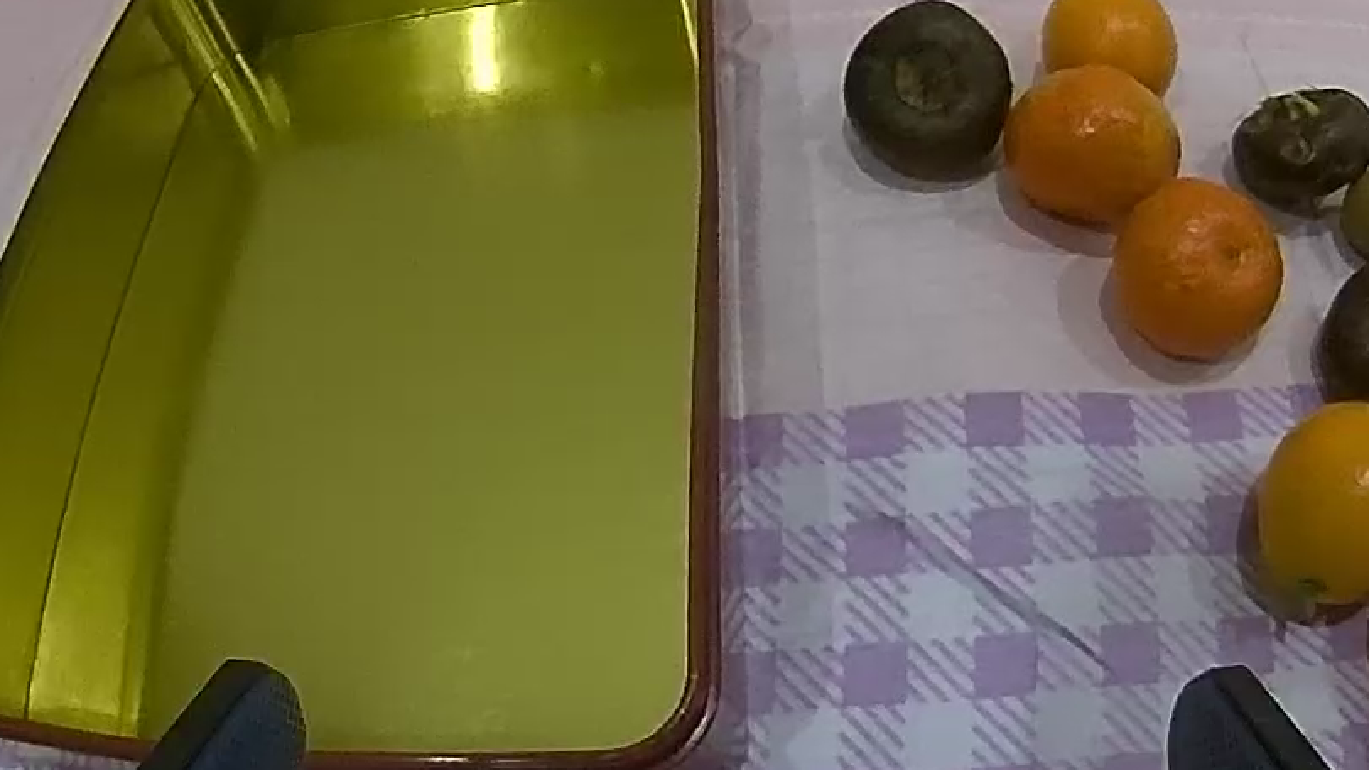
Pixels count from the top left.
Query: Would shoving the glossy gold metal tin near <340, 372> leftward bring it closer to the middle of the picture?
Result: No
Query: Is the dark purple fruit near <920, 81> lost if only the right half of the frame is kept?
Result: No
